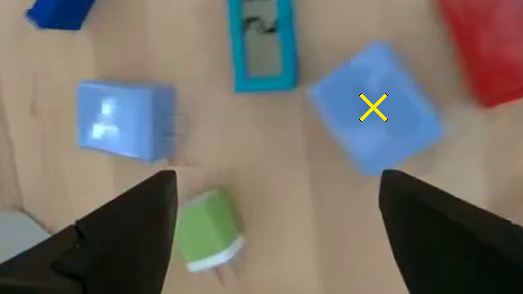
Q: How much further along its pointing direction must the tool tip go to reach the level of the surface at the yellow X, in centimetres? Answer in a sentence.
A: The forward offset of the surface at the yellow X from the gripper's fingertips along the gripper's pointing direction is 9.9 centimeters.
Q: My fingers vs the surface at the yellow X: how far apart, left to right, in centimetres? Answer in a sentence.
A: The lateral move that lines the hand up with the surface at the yellow X is 5.2 centimeters right.
